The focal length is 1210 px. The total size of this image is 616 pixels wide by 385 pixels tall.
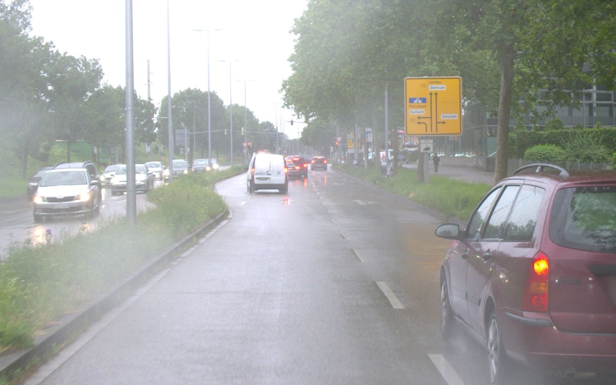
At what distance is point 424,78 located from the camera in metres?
54.9

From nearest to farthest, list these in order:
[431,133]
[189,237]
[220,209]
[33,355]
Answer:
[33,355], [189,237], [220,209], [431,133]

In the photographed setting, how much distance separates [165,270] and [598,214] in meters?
10.5

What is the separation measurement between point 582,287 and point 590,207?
429mm

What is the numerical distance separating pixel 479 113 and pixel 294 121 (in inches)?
332

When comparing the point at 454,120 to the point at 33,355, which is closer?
the point at 33,355

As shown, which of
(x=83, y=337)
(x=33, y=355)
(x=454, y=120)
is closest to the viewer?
(x=33, y=355)

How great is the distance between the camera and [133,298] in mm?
13237

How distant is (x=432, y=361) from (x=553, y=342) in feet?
8.91

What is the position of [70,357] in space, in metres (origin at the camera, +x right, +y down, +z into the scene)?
(-1.82, 1.26, 9.28)

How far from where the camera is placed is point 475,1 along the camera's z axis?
3769 cm

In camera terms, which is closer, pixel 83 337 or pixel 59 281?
pixel 83 337

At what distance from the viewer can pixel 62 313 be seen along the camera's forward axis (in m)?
10.5

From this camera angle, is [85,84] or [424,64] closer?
[424,64]

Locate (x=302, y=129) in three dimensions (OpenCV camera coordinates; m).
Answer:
(-0.27, -2.88, 55.39)

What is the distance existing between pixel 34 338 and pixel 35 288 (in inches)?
82.2

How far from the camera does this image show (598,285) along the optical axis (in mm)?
6555

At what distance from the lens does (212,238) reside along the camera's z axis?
916 inches

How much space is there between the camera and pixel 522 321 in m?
6.87

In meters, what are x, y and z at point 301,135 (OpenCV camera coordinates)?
(-0.30, -2.60, 55.43)

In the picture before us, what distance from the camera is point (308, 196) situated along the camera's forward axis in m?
55.4

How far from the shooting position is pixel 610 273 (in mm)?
6526

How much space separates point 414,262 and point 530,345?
48.7 m
